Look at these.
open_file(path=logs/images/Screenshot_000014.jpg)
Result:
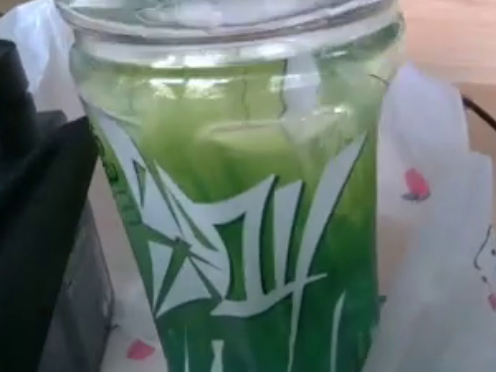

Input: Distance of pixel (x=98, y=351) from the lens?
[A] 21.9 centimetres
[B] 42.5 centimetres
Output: [A] 21.9 centimetres
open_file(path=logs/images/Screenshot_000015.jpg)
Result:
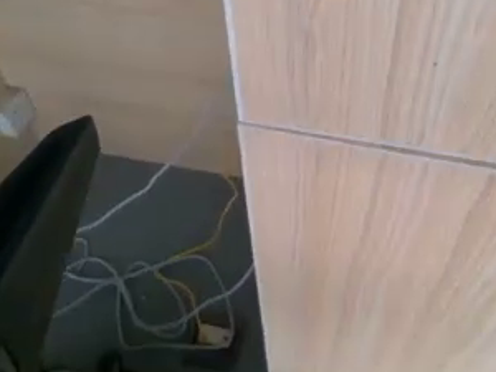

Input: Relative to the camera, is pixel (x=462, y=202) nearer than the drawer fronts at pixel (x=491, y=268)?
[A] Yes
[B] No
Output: [A] Yes
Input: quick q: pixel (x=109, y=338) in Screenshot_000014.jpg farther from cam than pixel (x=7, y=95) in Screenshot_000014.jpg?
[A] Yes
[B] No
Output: [A] Yes
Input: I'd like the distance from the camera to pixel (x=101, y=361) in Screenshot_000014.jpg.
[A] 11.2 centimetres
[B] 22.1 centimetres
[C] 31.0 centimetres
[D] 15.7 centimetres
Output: [B] 22.1 centimetres
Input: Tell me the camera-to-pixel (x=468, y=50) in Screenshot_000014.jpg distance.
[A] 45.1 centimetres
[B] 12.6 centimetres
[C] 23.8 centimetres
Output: [A] 45.1 centimetres
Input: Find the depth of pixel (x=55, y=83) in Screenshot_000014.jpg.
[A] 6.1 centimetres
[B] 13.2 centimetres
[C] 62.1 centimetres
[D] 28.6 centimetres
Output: [D] 28.6 centimetres
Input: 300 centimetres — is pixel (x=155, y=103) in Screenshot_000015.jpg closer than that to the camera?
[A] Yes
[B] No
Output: [A] Yes
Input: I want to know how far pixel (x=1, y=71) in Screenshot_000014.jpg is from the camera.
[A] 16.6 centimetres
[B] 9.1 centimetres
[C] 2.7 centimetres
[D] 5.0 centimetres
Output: [A] 16.6 centimetres
